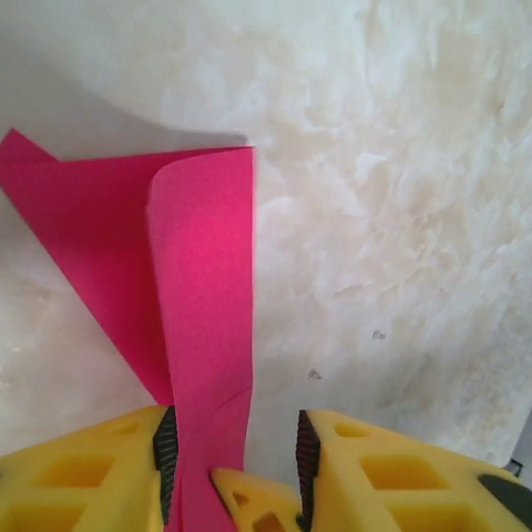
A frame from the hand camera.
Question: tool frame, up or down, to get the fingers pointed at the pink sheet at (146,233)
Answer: Up.

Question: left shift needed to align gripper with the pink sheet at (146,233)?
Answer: Yes.

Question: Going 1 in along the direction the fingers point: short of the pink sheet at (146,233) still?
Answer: Yes.

